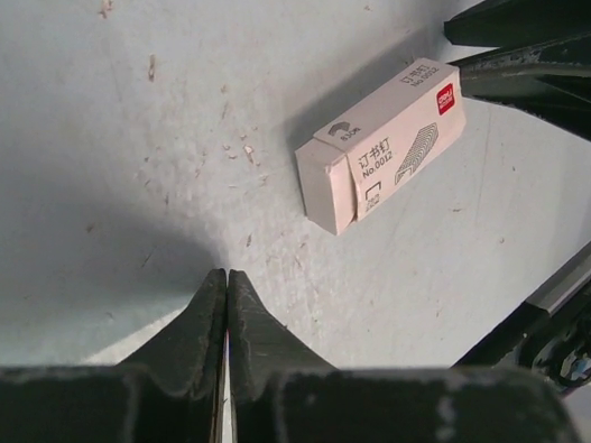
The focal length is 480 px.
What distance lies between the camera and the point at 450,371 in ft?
0.117

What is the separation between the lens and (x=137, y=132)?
11.6cm

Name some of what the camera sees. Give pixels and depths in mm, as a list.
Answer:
- box [381,144]: 152 mm

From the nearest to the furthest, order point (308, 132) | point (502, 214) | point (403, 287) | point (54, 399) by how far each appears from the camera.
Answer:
point (54, 399) → point (308, 132) → point (403, 287) → point (502, 214)

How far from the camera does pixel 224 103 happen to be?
0.429 feet

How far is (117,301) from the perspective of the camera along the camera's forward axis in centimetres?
12.9

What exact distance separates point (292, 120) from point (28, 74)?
7.7cm

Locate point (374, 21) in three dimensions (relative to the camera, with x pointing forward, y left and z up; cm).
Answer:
(15.8, -2.4, 6.4)

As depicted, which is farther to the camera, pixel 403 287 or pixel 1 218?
pixel 403 287

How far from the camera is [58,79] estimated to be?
0.099 metres

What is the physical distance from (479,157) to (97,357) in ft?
0.615

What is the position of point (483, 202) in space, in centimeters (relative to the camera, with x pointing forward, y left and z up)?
(25.3, -9.2, 1.0)

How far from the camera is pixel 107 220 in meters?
0.118

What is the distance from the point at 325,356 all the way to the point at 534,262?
0.187 metres

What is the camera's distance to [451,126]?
0.175 m

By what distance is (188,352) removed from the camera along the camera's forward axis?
8.1cm

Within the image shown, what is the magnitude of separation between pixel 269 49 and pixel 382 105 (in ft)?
0.141

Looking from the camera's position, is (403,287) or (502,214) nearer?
(403,287)
